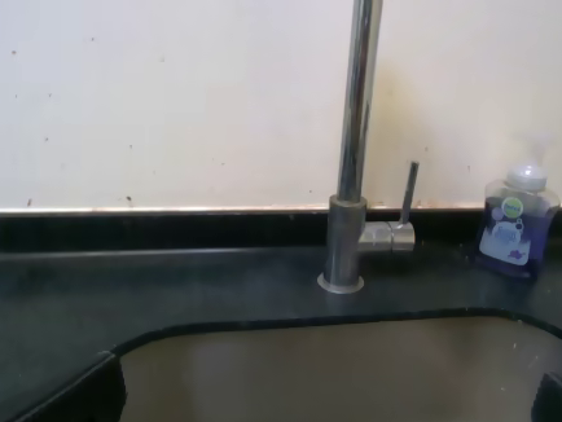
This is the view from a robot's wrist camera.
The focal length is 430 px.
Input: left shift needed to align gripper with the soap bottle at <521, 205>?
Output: no
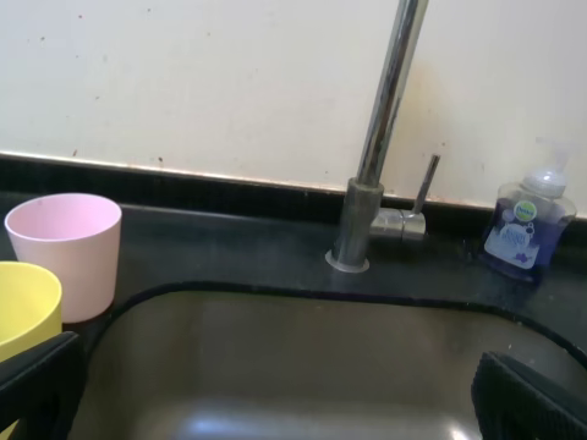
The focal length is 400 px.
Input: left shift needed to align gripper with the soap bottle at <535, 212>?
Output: no
